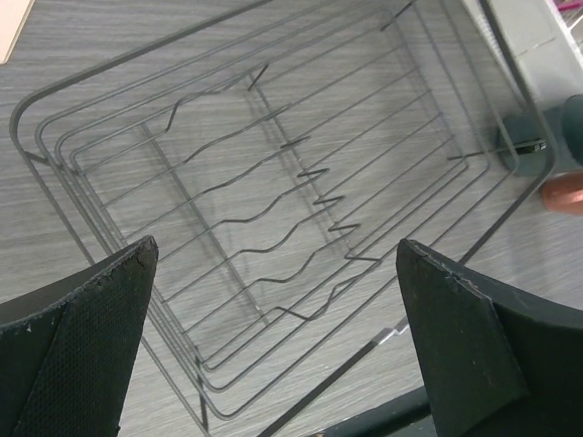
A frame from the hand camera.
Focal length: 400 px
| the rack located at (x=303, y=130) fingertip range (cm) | 27.2 |
